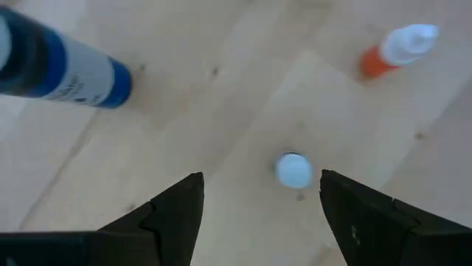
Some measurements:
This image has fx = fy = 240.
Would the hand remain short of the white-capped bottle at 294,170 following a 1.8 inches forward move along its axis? No.
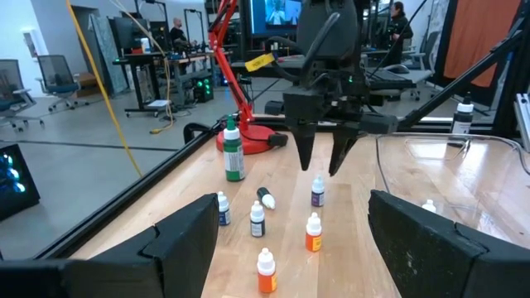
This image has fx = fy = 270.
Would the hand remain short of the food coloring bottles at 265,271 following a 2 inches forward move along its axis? Yes.
